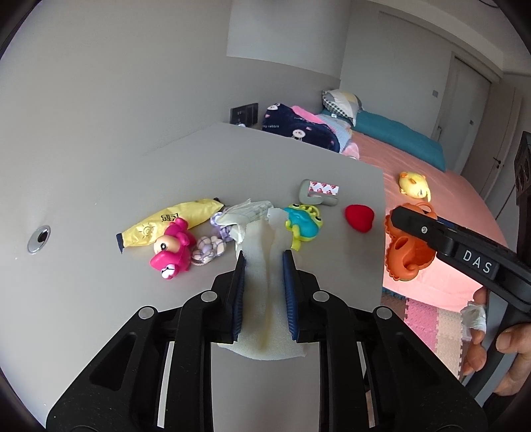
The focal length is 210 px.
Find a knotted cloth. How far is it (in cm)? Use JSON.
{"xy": [209, 249], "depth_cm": 20.6}
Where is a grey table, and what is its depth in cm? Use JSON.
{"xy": [133, 186], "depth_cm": 30.0}
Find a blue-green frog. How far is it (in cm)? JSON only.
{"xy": [304, 224], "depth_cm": 23.6}
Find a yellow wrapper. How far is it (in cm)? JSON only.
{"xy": [164, 224], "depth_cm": 21.7}
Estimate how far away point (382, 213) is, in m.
0.319
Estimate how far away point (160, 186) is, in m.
0.308
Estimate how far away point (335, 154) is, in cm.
48.4
